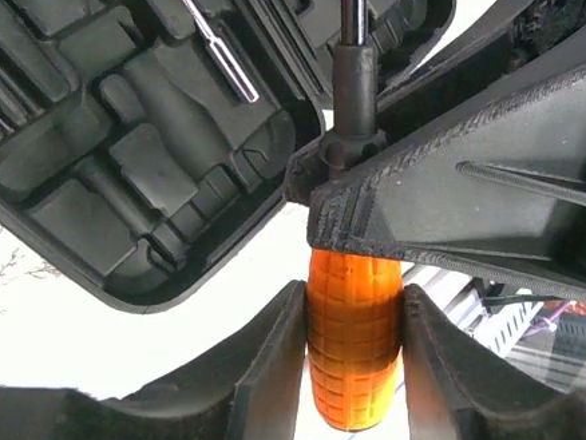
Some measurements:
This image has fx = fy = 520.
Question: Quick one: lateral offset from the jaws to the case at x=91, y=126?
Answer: Left 4.4 in

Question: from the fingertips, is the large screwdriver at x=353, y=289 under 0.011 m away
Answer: Nope

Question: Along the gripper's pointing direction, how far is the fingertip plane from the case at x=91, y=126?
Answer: 3.6 in

